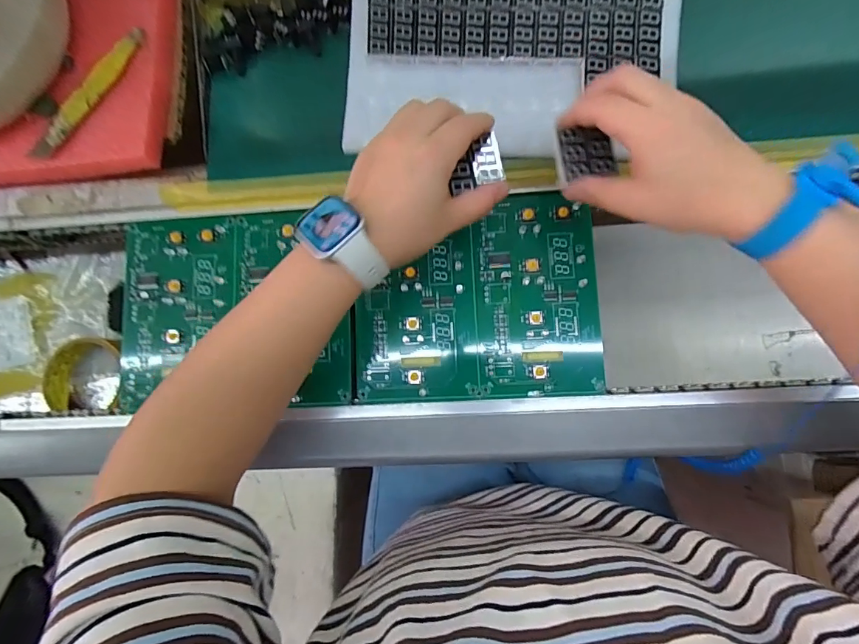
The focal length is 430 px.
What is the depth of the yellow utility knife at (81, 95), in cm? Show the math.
Opposite edges: (143, 29), (34, 158)
True size across the line of sight ≈ 13.9 cm
Apparent size = √((143 - 34)² + (158 - 29)²) = 169 px
Distance from the camera = focal length · true size / apparent size = 430 · 13.9 / 169 = 35.4 cm
